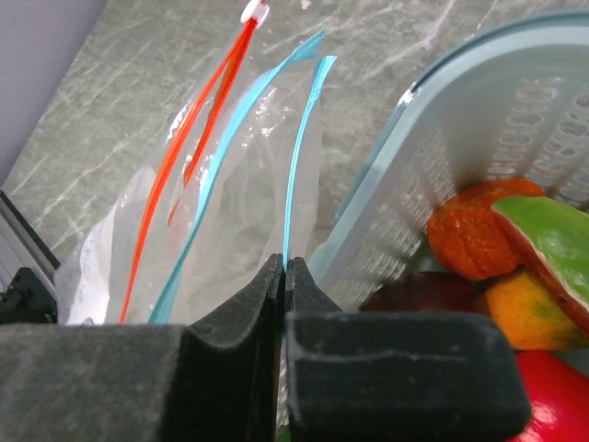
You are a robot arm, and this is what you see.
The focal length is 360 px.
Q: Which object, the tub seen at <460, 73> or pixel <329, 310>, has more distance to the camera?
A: The tub seen at <460, 73>
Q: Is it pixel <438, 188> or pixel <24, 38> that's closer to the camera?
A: Pixel <438, 188>
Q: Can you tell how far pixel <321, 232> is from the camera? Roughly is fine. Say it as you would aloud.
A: Thirty-four centimetres
